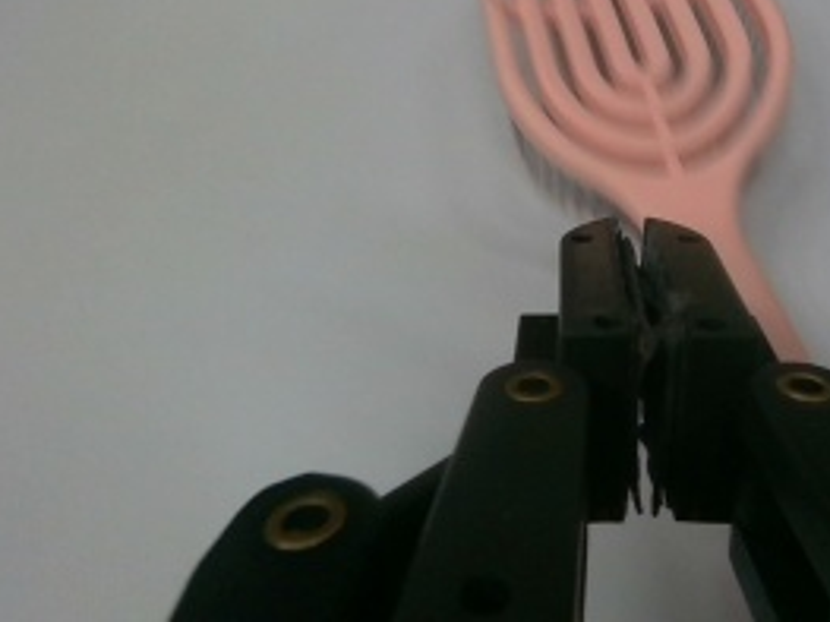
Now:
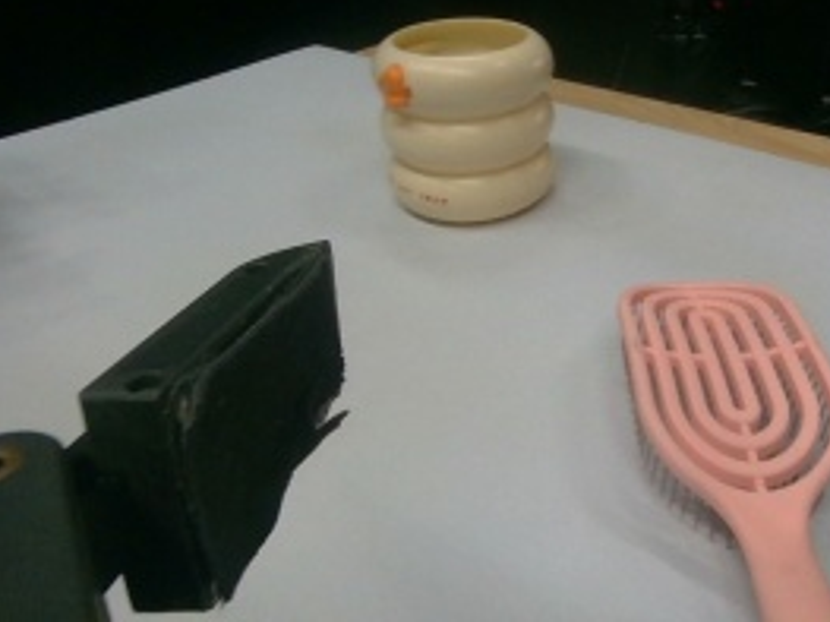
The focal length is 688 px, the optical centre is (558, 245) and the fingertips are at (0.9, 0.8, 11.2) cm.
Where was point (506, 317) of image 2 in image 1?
[345, 0]
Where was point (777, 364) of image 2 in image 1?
out of view
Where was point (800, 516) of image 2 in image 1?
[727, 192]
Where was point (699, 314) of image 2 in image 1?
out of view
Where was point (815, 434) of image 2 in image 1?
[746, 81]
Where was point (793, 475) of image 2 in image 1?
[717, 139]
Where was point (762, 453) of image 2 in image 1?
[673, 118]
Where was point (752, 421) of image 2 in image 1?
[660, 80]
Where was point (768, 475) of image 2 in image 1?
[682, 145]
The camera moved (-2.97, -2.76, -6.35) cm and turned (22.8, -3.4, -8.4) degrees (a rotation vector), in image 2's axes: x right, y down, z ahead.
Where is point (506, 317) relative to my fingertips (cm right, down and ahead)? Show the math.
Match in image 1: (345, 0)
Lens distortion: small
With the camera's turn undone = (345, 0) rotated by (-22.8, 3.4, 8.4) degrees = (417, 261)
Disparity in x = 417 − 506 = -89 px
Pixels from centre = 417 − 558 = -141 px
Depth = (focal length × move right − pixels from centre × move ahead) / disparity = (688 × (-2.97) − (-141) × (-6.35)) / (-89) = (-2043.36 − 895.35) / (-89) = -2938.71 / (-89) = 33.0 cm
Right of the camera = (x − centre x) × depth / focal length = (506 − 558) × 33.0 / 688 = -2.5 cm
Down from the camera = (y − centre y) × depth / focal length = (317 − 245) × 33.0 / 688 = 3.5 cm
Offset = (right, down, depth) − fingertips = (-2.5, 3.5, 33.0) − (0.9, 0.8, 11.2) = (-3.4, 2.7, 21.8) cm
Would the fingertips close on that exact spot? no
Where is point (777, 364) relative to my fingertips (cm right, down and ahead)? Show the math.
Match in image 1: out of view, so can't triangulate
Depth ≈ 25.0 cm
Right of the camera = (x − centre x) × depth / focal length = (777 − 558) × 25.0 / 688 = 8.0 cm
Down from the camera = (y − centre y) × depth / focal length = (364 − 245) × 25.0 / 688 = 4.3 cm
Offset = (right, down, depth) − fingertips = (8.0, 4.3, 25.0) − (0.9, 0.8, 11.2) = (7.1, 3.5, 13.8) cm
Would the fingertips close on that exact spot? no
